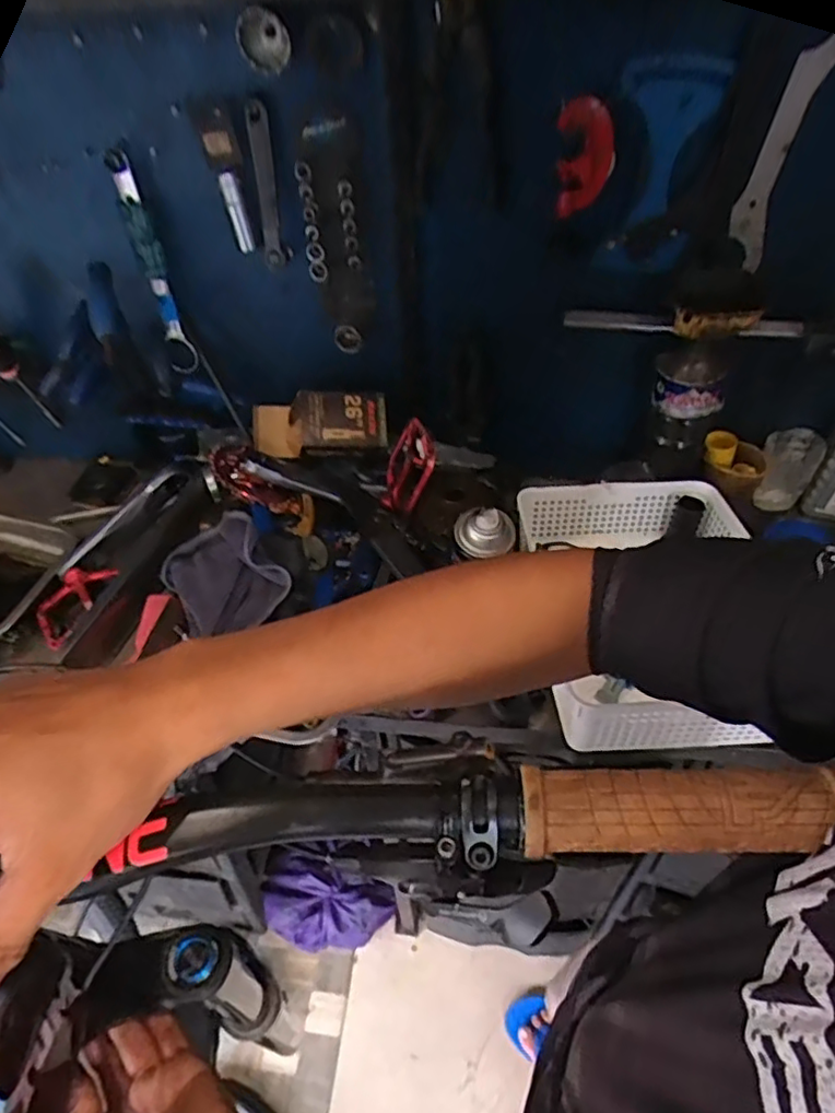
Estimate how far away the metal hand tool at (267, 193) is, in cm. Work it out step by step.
Edges: (251, 98), (280, 267)
True span across the view ≈ 18.4 cm
Span in the image = sqrt((280 - 251)^2 + (267 - 98)^2) = 171 px
Focal length ≈ 650 px
Distance = focal length * true span / span in the image = 650 * 18.4 / 171 = 69.9 cm
